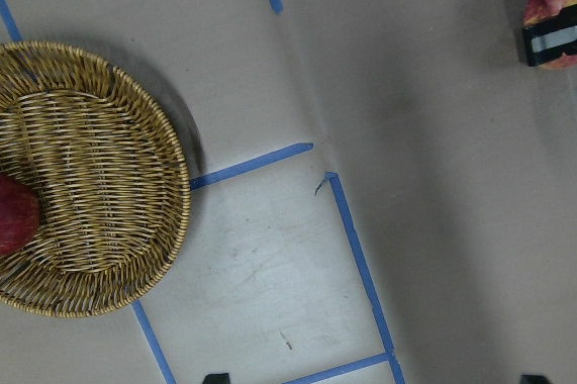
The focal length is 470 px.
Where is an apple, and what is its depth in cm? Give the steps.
Position in the image: (18, 202)
Endpoints: (19, 182), (19, 249)
Size in the image = 249 - 182 = 67 px
Physical size ≈ 6.0 cm
Depth = focal length · physical size / size in the image = 470 · 6.0 / 67 = 42.1 cm
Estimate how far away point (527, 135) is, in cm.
44.4
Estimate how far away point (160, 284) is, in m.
0.474
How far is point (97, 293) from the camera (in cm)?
45.3
